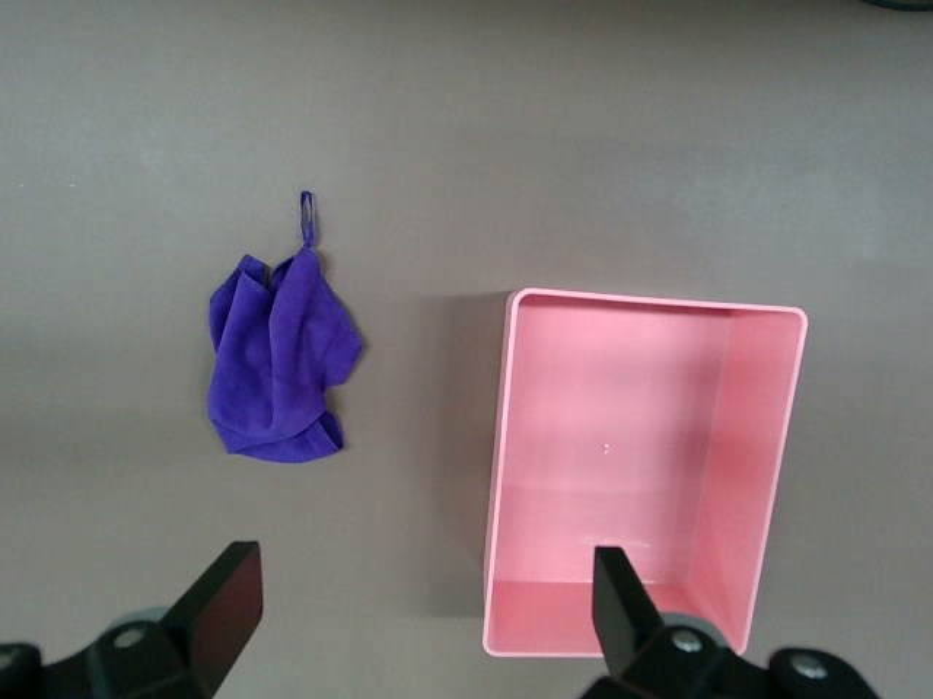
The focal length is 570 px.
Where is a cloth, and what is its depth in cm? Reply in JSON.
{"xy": [286, 341], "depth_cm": 49.4}
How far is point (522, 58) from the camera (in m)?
0.495
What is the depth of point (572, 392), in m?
0.552
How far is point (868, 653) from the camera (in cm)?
63.4
